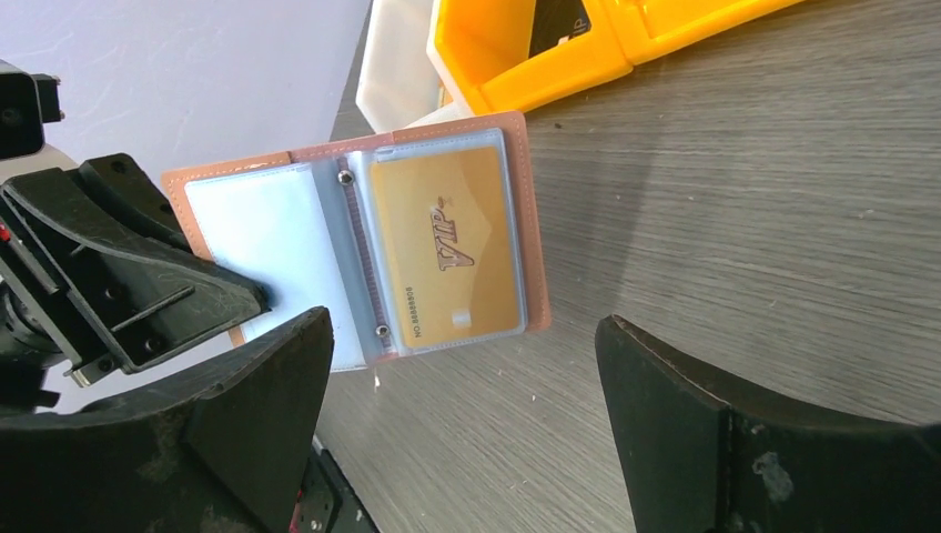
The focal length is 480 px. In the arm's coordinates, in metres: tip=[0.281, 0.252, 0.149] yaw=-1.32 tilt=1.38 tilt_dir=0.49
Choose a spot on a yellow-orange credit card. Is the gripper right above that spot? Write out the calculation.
Yellow-orange credit card: pixel (439, 194)
Spot straight below the gripper: (683, 372)
Error right in the image ≈ -0.029 m
Error up in the image ≈ 0.063 m
Image right, in the arm's axes = (cos(yaw), sin(yaw)) = (cos(-1.32), sin(-1.32)) = (0.248, -0.969)
Image up, in the arm's axes = (-sin(yaw), cos(yaw)) = (0.969, 0.248)
Move = error right * image right + error up * image up = -0.029 * (0.248, -0.969) + 0.063 * (0.969, 0.248) = (0.054, 0.044) m
New position = tip + move = (0.281, 0.252) + (0.054, 0.044) = (0.335, 0.296) m
Length of the move = sqrt(0.054^2 + 0.044^2) = 0.070 m
Lined up (within 0.02 m)? 0.070 >= 0.02, so no
